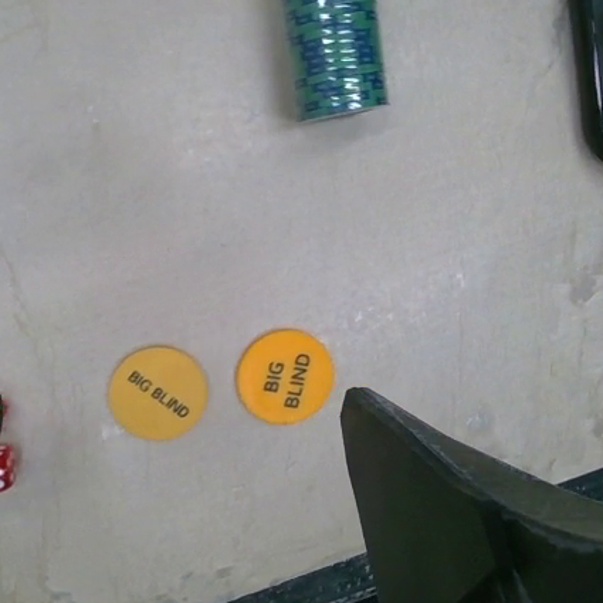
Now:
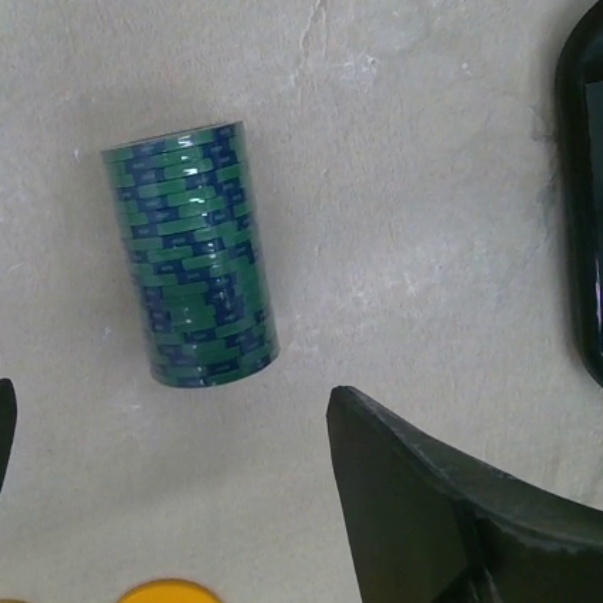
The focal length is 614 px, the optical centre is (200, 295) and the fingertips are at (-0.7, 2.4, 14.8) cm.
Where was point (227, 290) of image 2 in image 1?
[365, 40]
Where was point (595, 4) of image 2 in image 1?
out of view
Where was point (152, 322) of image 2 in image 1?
[309, 68]
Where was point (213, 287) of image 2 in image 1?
[356, 36]
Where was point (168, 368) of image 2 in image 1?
[319, 102]
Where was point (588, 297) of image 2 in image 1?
[591, 88]
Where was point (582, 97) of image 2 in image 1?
out of view
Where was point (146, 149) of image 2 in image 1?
out of view
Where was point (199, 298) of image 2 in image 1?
[346, 44]
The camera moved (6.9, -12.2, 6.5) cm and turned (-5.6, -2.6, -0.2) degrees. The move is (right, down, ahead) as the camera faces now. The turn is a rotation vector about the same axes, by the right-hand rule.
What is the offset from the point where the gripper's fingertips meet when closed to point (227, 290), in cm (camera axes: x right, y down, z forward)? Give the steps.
Match in image 1: (365, 40)
Lens distortion: small
With the camera's turn undone = (365, 40) rotated by (5.6, 2.6, 0.2) degrees = (405, -37)
Disparity in y = -37 − 290 = -327 px
Pixels from centre = -37 − 295 = -332 px
Depth = (focal length × move down − pixels from centre × move ahead) / disparity = (614 × (-12.2) − (-332) × 6.5) / (-327) = (-7490.8 − (-2158)) / (-327) = -5332.8 / (-327) = 16.3 cm
Right of the camera = (x − centre x) × depth / focal length = (227 − 200) × 16.3 / 614 = 0.7 cm
Down from the camera = (y − centre y) × depth / focal length = (290 − 295) × 16.3 / 614 = -0.1 cm
From the fingertips = (right, down, depth) − fingertips = (0.7, -0.1, 16.3) − (-0.7, 2.4, 14.8) = (1.4, -2.5, 1.5) cm
Would the fingertips close on that exact spot? no
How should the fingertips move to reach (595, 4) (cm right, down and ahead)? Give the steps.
Match in image 1: out of view, so can't triangulate
Depth by eye ≈ 17.1 cm
Right of the camera ≈ 11.2 cm
Down from the camera ≈ -8.2 cm
From the fingertips = (right, down, depth) − fingertips = (11.2, -8.2, 17.1) − (-0.7, 2.4, 14.8) = (11.9, -10.6, 2.3) cm
Would the fingertips close on that exact spot? no
